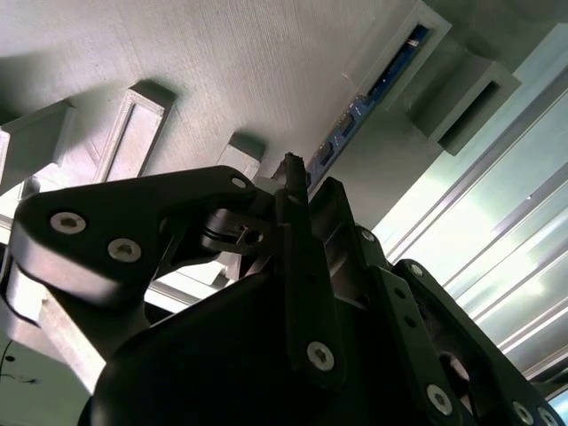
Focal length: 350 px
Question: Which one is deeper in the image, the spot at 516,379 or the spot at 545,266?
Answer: the spot at 545,266

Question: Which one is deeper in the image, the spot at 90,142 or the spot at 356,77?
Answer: the spot at 90,142

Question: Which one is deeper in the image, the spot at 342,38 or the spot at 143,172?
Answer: the spot at 143,172

